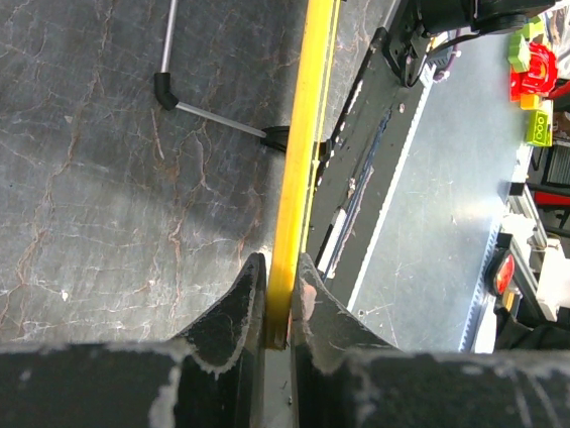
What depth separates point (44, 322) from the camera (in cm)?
25.6

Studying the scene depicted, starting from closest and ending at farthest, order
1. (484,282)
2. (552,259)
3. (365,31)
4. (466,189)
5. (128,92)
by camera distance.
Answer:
(128,92) < (365,31) < (466,189) < (484,282) < (552,259)

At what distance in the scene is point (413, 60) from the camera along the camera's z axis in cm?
52.9

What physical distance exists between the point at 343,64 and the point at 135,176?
0.255m

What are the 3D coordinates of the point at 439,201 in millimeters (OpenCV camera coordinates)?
(222, -18, 629)

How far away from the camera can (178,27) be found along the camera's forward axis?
0.997 ft

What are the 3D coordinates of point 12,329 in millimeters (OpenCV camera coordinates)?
(-154, 65, 244)

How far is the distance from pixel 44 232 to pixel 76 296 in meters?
0.045

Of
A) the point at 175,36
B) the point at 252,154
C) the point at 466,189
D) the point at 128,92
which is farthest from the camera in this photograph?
the point at 466,189

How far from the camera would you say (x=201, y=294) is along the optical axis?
0.337m

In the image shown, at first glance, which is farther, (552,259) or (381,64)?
(552,259)

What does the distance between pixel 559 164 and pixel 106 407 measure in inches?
137.51

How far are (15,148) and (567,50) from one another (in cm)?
113.5

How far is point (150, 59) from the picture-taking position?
0.956 ft

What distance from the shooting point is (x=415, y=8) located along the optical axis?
1.689 feet

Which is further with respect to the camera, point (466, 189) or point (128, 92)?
point (466, 189)

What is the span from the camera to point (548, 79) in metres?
0.807

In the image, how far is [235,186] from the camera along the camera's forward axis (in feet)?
1.158

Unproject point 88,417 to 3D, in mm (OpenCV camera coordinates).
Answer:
(-14, 15, 32)

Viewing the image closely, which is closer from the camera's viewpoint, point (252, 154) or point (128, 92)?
point (128, 92)

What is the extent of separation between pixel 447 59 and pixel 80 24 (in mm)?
497

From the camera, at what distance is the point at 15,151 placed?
0.238 meters

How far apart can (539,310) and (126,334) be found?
937 millimetres
